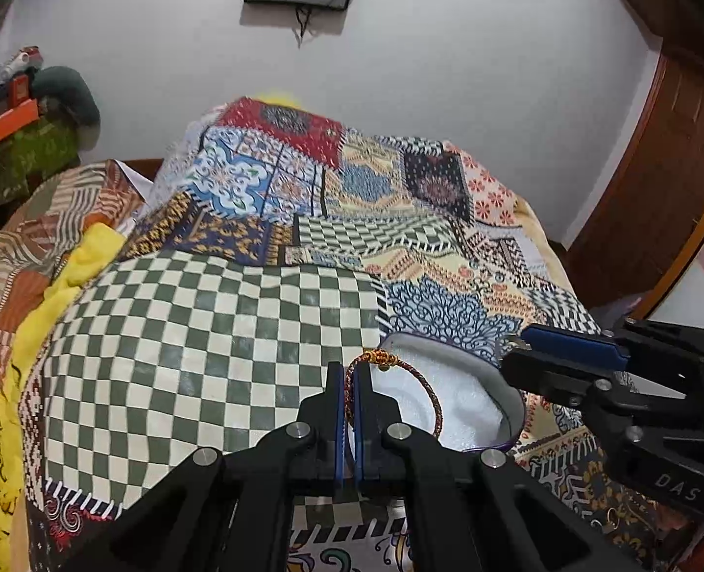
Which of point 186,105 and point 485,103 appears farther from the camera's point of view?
point 485,103

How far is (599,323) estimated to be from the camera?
1185mm

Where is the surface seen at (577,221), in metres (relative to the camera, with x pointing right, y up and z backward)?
(1.637, 0.482, -1.700)

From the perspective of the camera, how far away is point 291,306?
0.205 m

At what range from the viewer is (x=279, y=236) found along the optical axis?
31.0cm

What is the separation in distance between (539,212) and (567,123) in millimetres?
653

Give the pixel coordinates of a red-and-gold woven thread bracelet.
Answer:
[431, 396]

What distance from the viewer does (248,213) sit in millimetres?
341

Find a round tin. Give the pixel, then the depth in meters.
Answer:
(514, 401), 0.140 meters

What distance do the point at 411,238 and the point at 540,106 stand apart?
1529 millimetres

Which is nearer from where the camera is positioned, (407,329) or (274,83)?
(407,329)

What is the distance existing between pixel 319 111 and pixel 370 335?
122.9 centimetres

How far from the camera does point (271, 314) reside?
19.4 centimetres

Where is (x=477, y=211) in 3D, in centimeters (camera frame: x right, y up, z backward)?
(25.8, 15.4, -57.1)

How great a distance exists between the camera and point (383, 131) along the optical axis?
4.103 feet

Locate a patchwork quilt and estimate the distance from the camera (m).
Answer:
(252,333), 0.184 m

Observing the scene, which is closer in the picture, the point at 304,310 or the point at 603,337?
the point at 603,337

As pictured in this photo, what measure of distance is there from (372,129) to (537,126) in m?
0.921

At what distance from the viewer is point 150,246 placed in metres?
0.224

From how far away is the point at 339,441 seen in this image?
7.6 cm
